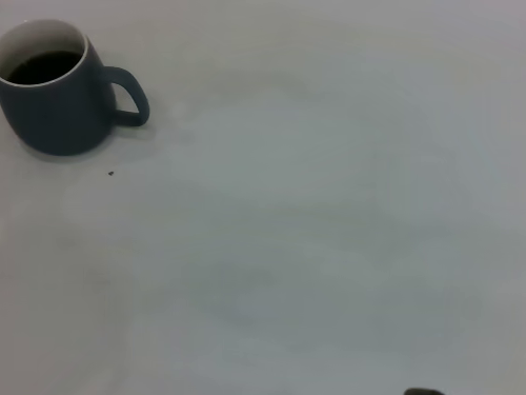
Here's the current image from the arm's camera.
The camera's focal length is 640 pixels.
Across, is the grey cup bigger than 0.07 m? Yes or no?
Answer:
yes
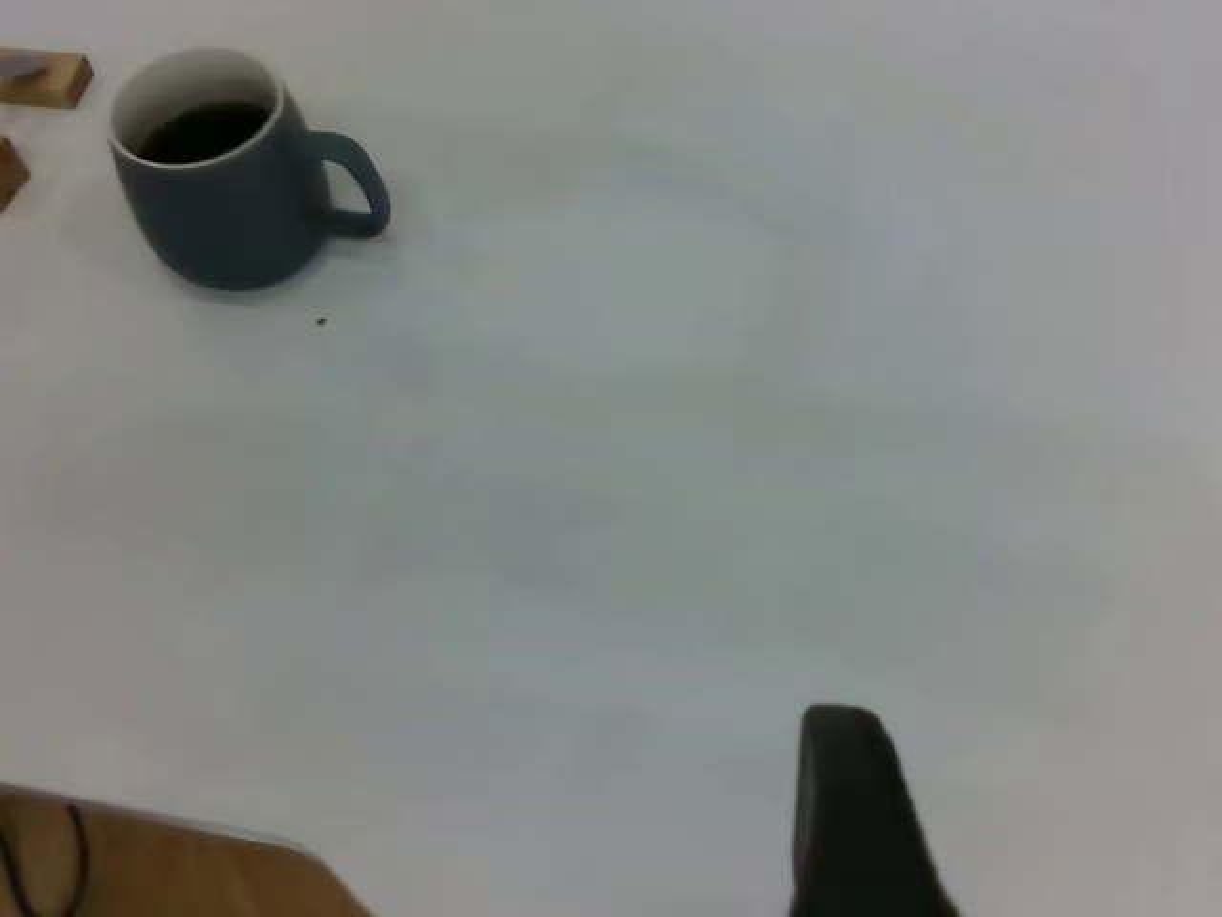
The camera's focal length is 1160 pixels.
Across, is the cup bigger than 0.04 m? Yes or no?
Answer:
yes
